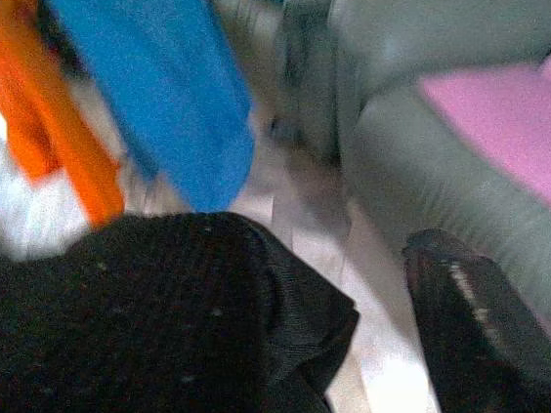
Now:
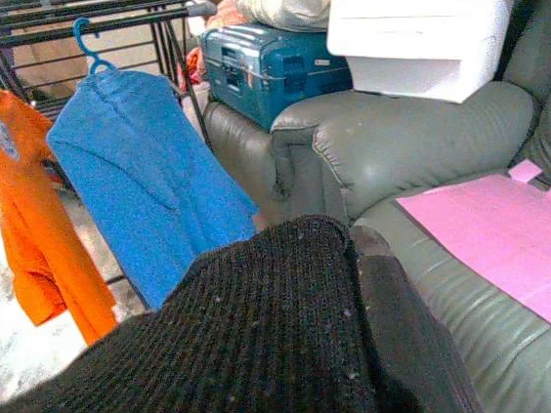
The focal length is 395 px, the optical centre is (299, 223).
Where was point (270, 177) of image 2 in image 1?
[281, 57]
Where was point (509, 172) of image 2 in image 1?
[544, 60]
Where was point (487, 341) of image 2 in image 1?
[492, 224]
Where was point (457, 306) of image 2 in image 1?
[466, 189]
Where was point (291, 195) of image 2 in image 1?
[303, 79]
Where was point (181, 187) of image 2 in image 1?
[184, 56]
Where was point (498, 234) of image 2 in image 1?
[521, 122]
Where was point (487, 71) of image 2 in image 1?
out of view
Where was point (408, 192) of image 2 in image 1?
[430, 73]
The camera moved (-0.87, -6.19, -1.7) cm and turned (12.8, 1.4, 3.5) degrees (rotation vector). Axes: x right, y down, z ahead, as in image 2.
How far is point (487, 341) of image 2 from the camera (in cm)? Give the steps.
Match in image 1: (492, 224)
Lens distortion: small
With the camera's turn undone = (492, 224) rotated by (-12.8, -1.4, -3.5) degrees = (487, 301)
Parallax in y = 301 - 341 = -40 px
Pixels from centre = 301 - 223 = 78 px
Depth = (focal length * move down - pixels from centre * move ahead) / parallax = (395 * (-6.19) - 78 * (-1.7)) / (-40) = (-2445.05 - (-132.6)) / (-40) = -2312.45 / (-40) = 57.8 cm
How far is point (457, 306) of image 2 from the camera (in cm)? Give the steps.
Match in image 1: (466, 189)
Lens distortion: small
With the camera's turn undone = (466, 189) rotated by (-12.8, -1.4, -3.5) degrees = (456, 268)
Parallax in y = 268 - 306 = -38 px
Pixels from centre = 268 - 223 = 45 px
Depth = (focal length * move down - pixels from centre * move ahead) / parallax = (395 * (-6.19) - 45 * (-1.7)) / (-38) = (-2445.05 - (-76.5)) / (-38) = -2368.55 / (-38) = 62.3 cm
